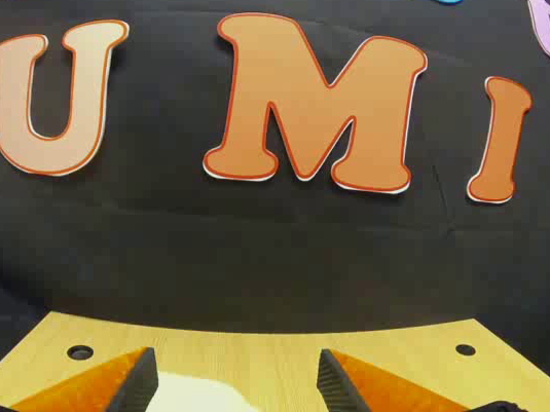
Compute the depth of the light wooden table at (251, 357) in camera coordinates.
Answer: About 56.0cm
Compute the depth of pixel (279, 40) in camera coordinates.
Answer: About 45.3cm
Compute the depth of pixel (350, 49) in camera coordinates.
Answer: About 47.3cm
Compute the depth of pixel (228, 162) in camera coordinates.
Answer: About 51.0cm
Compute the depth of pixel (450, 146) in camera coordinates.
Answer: About 51.9cm
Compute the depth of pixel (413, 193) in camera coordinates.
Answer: About 56.4cm
